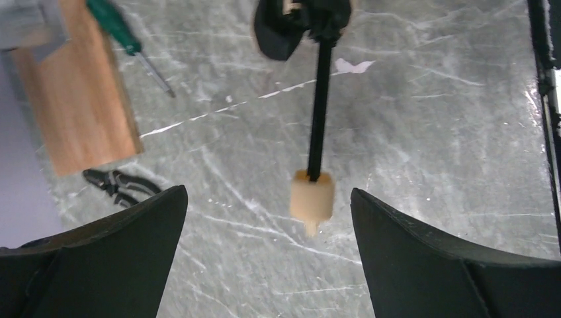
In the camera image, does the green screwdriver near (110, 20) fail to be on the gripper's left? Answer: no
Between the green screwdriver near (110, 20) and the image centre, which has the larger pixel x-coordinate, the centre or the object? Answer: the centre
